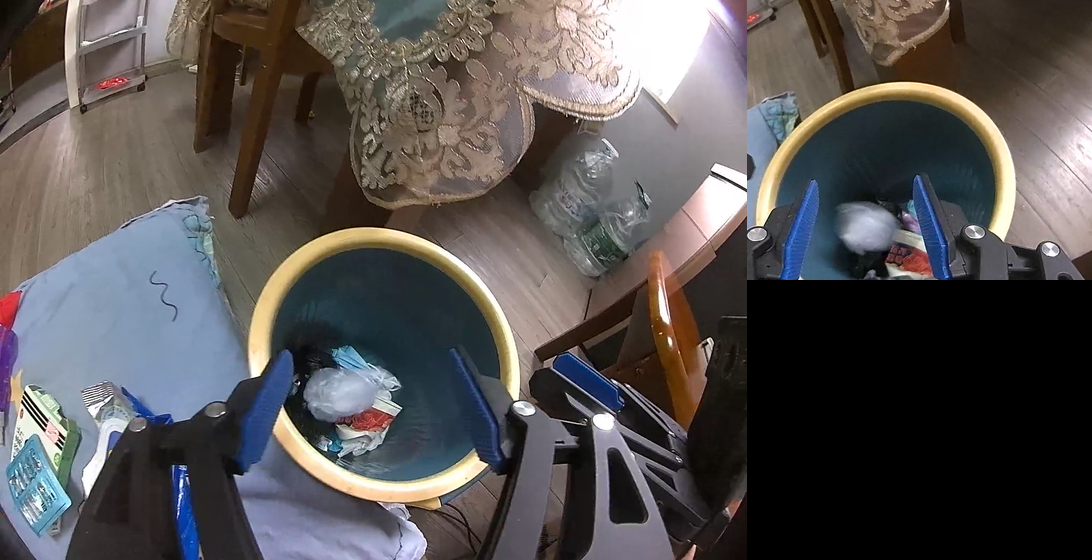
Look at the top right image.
<question>camera to the trash bin at (996, 136) distance pls
Answer in m.</question>
<answer>0.245 m</answer>
<question>If I'm looking through this camera, how far away is the spot at (860, 44), in m?</question>
<answer>0.873 m</answer>
<question>Depth comparison between the spot at (763, 201) and the spot at (1069, 127): which is farther?</question>
<answer>the spot at (1069, 127)</answer>
